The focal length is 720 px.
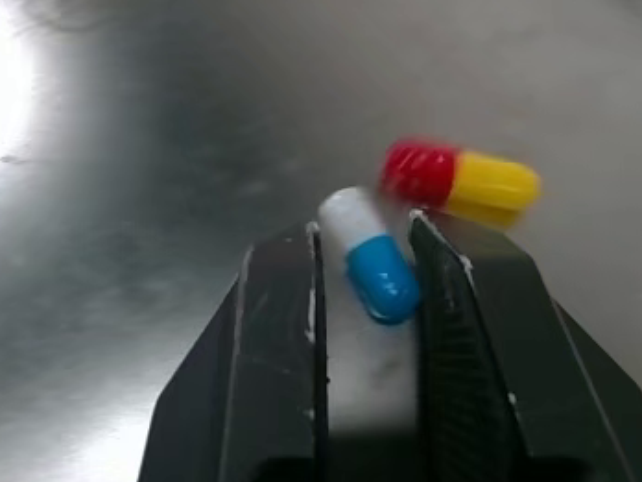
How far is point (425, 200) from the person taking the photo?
10.7 centimetres

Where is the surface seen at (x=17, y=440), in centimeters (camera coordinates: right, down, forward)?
(-3.9, 2.6, 9.3)

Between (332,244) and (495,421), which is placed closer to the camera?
(495,421)

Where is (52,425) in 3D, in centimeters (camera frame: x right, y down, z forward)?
(-3.5, 2.4, 9.4)

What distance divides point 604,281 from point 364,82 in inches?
1.89

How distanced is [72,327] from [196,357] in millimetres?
34

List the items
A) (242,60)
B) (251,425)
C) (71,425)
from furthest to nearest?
(242,60), (71,425), (251,425)

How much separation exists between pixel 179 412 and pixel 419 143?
0.061m

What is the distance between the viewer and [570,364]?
67 mm

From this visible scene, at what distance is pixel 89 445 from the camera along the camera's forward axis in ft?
0.305

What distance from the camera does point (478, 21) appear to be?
0.123 metres

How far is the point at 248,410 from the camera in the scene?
0.063 meters

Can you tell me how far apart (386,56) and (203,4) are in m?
0.033

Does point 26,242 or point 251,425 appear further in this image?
point 26,242

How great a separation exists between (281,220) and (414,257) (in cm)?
2.0

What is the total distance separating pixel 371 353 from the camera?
98 millimetres

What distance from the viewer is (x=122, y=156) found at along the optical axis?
110 mm

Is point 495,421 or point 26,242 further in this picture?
point 26,242

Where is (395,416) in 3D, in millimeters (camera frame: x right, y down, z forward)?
(9, 22, 94)

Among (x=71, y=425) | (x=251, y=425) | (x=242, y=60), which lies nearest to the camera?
(x=251, y=425)

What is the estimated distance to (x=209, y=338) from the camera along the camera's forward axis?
0.245 feet

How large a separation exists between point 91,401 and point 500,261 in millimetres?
56

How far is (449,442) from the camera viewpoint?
0.076 m
